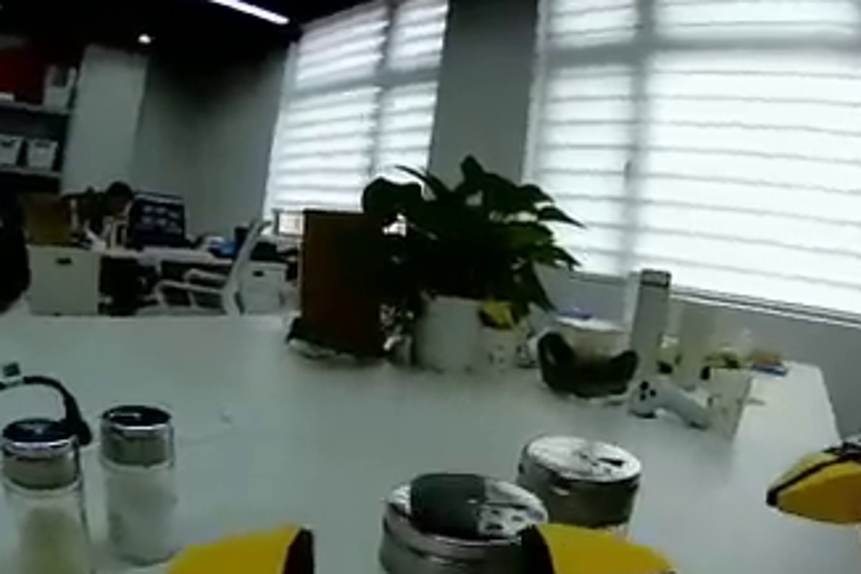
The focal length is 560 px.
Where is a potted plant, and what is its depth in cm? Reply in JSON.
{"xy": [467, 246], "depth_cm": 91.4}
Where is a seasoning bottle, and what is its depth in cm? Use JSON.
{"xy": [40, 448], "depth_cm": 20.9}
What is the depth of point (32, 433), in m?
0.22
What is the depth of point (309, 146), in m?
3.96
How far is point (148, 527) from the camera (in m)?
0.27
